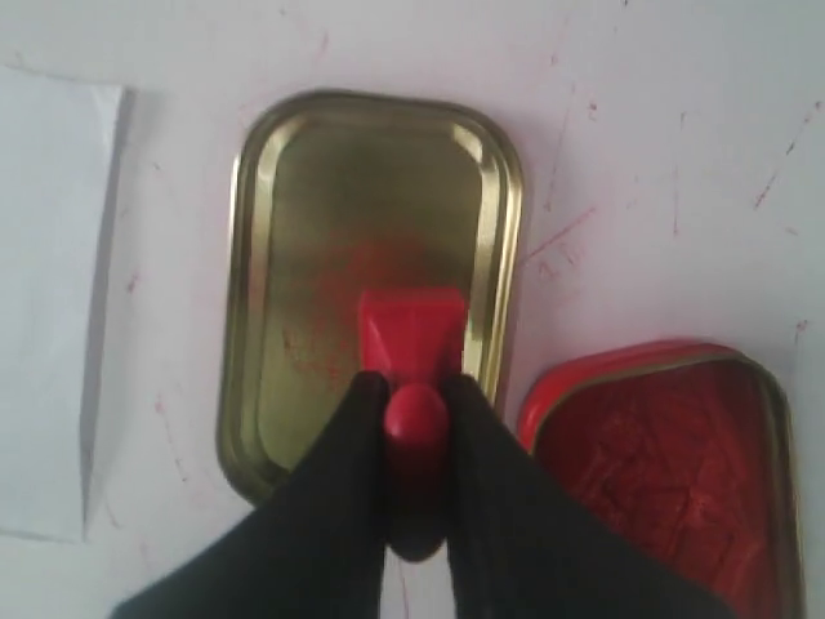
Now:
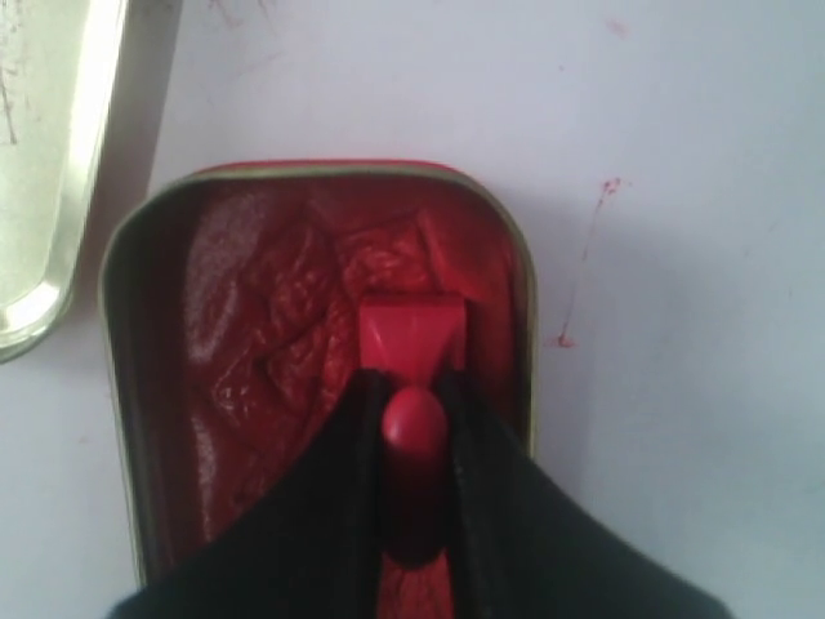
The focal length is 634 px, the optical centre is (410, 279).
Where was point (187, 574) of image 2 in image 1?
on the gripper
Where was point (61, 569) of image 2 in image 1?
out of view
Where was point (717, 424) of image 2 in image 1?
out of view
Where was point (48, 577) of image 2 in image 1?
out of view
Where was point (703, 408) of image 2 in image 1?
out of view
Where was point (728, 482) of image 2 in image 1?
out of view
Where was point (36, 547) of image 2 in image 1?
out of view
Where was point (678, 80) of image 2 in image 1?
out of view
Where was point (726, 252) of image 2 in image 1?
out of view
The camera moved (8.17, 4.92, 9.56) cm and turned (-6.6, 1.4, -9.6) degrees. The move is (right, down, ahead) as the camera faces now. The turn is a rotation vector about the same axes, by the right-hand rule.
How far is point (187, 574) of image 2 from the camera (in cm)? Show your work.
In image 1: it moves with the camera, so can't triangulate
Estimated depth ≈ 6.4 cm
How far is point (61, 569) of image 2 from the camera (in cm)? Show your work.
In image 1: out of view, so can't triangulate
Estimated depth ≈ 13.7 cm
